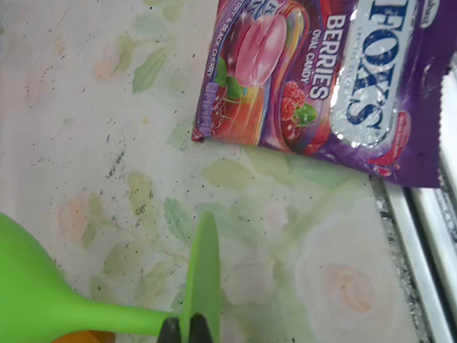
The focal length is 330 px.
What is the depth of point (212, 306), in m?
0.12
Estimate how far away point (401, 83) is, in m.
0.20
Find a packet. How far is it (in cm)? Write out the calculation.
Position in the image: (332, 47)
Edges: (215, 24), (449, 63)
Size in pixels = sqrt((449 - 215)^2 + (63 - 24)^2) = 237 px
True size: about 15.5 cm
Depth = focal length * true size / size in pixels = 330 * 15.5 / 237 = 21.6 cm
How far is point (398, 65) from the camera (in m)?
0.20
